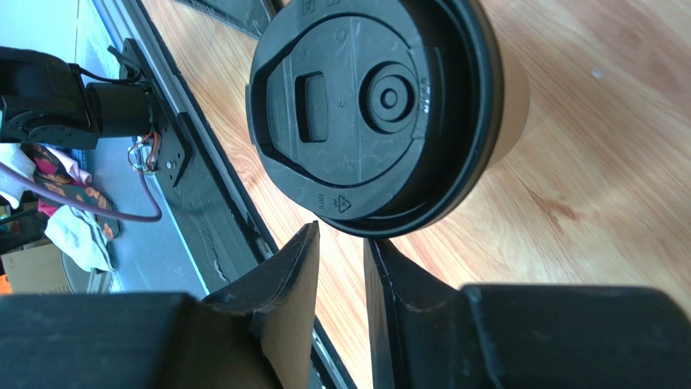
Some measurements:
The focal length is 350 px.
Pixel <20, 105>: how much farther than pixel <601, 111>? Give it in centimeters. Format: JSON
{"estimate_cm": 16.6}
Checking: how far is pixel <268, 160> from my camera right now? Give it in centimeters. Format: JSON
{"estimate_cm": 12.6}
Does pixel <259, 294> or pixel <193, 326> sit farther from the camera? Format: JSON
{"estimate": "pixel <259, 294>"}
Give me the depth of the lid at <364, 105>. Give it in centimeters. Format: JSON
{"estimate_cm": 10.1}
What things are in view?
Lidded cup, wooden surface, gripper jaws, robot arm part, cables, cloths, cardboard box
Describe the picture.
A gripper's two dark jaws are near a lidded takeaway cup on a wood-grain surface, with robot hardware, cables and a pile of cloths off to the left.
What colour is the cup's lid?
Black
